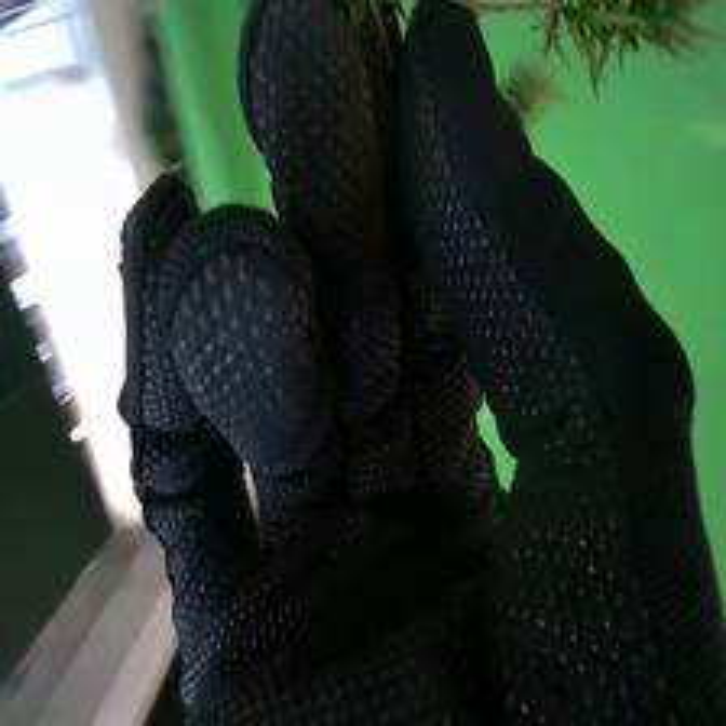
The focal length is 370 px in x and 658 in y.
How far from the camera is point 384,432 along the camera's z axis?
9.3cm

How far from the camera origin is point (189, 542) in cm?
9.7

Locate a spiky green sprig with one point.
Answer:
(623,24)

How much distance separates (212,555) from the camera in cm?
9.7
